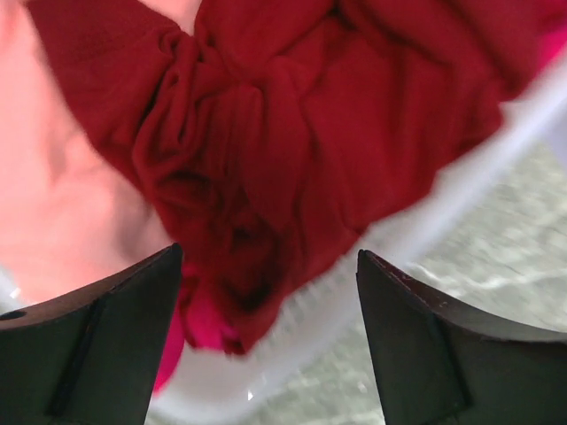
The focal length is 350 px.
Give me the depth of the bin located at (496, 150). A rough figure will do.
19 cm.
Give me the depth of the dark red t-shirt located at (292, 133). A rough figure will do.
15 cm.
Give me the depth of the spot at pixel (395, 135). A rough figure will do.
17 cm.
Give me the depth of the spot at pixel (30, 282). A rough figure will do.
15 cm.
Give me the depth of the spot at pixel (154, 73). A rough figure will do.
14 cm.
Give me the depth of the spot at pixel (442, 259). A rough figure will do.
31 cm.
